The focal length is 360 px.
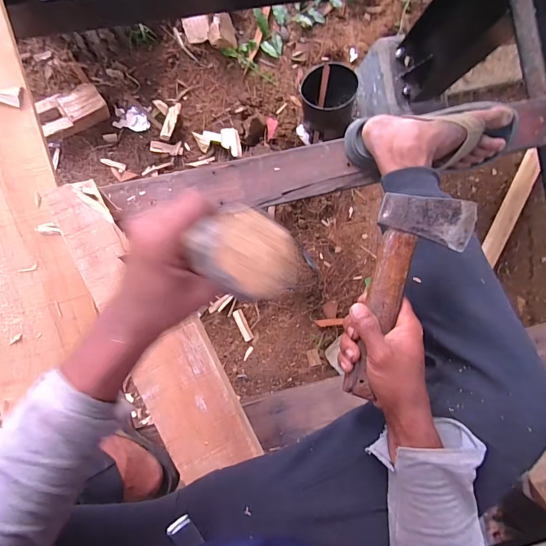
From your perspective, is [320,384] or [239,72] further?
[239,72]

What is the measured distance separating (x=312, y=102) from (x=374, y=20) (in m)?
0.574

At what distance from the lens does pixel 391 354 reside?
0.360 m

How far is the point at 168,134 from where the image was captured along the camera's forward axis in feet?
4.527

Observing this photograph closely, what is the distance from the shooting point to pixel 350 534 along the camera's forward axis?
1.355 ft

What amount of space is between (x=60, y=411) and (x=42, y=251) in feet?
1.336

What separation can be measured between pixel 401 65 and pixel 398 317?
1.211 meters

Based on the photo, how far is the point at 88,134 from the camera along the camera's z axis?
139.5 cm

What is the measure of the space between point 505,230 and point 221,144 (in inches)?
48.30

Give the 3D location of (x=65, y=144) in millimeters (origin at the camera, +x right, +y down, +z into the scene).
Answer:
(-819, -507, 1400)

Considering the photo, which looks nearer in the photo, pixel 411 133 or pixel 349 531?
pixel 349 531

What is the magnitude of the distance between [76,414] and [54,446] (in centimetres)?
2.5

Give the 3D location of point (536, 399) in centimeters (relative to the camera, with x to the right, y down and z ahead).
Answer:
(29.8, 14.3, 40.2)

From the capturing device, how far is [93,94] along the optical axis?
1.328 meters

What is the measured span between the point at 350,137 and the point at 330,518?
0.577 m

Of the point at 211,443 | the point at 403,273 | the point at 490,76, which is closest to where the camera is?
the point at 403,273

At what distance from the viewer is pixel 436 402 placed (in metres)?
0.432

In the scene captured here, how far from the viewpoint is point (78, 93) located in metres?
1.320

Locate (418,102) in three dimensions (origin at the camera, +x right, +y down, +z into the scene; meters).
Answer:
(0.546, -0.640, 1.331)

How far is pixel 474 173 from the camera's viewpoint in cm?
157.0

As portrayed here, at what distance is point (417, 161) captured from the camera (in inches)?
21.43

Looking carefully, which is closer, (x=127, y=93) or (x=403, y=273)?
(x=403, y=273)

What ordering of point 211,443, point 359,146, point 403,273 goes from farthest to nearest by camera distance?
point 359,146 → point 211,443 → point 403,273
